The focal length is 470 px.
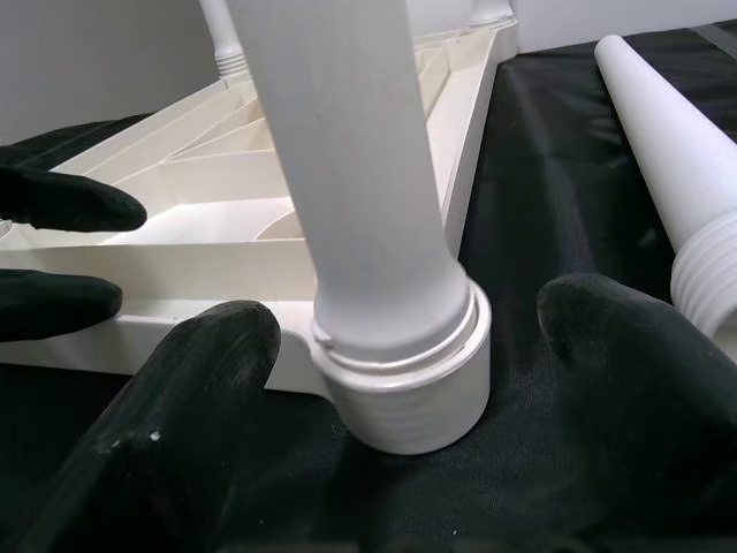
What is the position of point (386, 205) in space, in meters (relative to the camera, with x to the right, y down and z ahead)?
(0.003, -0.012, 0.086)

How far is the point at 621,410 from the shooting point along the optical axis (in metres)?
0.072

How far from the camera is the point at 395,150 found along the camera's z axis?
0.270 ft

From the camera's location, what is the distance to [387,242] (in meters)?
0.091

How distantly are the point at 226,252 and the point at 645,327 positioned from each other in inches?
4.92

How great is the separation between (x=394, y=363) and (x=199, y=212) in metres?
0.221

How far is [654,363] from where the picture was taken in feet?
0.217

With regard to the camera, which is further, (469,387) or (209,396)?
(469,387)

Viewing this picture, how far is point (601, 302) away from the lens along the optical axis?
0.267 feet

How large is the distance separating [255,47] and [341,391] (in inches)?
2.95

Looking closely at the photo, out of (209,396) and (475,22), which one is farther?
(475,22)

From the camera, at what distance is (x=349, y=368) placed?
0.351ft

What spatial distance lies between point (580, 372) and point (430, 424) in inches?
1.61

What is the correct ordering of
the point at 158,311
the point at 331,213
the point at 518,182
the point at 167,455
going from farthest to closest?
the point at 518,182, the point at 158,311, the point at 331,213, the point at 167,455

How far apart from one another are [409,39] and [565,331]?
62 mm

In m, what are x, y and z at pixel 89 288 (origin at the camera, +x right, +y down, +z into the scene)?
(-0.092, 0.006, 0.149)

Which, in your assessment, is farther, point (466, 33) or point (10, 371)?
point (466, 33)

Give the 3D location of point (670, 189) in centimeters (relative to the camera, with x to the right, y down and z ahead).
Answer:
(10.9, -2.9, 16.8)

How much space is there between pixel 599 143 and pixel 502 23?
0.907 ft

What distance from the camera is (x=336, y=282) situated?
3.89 inches

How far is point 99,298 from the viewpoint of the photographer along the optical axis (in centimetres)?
14.9

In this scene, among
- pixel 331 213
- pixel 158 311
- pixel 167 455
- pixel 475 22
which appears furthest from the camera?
pixel 475 22

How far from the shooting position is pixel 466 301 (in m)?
0.109
